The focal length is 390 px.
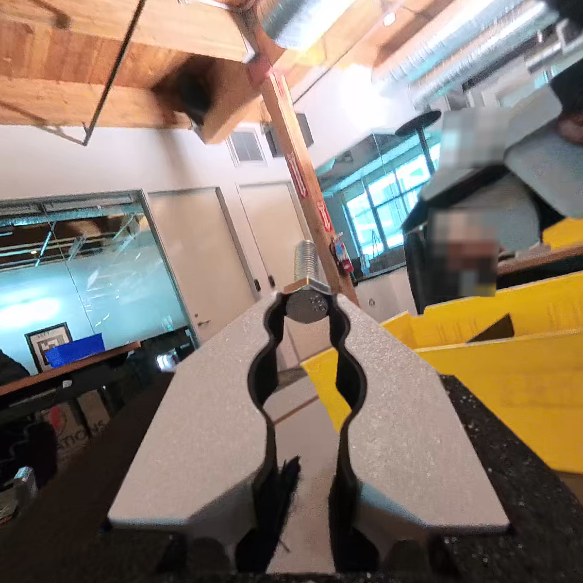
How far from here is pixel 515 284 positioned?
5.505ft

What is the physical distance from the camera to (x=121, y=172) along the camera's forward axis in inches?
167.43

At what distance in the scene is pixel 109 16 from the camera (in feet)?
10.114

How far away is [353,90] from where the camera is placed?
504.9 centimetres

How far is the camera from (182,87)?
4550mm

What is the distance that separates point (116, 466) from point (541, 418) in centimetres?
27.7

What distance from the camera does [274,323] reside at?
0.126 meters

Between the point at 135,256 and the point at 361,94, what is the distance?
3.305 meters

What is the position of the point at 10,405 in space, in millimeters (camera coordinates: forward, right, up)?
(1473, -1061, -443)

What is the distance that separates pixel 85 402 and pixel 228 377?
417.9 cm

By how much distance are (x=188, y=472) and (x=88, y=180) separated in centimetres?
453.3

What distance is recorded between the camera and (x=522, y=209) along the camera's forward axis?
0.737ft

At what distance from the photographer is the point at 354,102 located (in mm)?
5042

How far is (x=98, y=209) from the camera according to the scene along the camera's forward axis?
4.105 meters

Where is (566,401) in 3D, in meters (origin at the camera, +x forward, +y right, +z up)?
(0.235, 0.174, -0.071)

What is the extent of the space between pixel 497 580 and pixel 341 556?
0.238m

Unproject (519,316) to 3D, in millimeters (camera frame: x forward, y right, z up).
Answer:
(433, 258, -31)

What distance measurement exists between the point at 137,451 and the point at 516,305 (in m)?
0.461
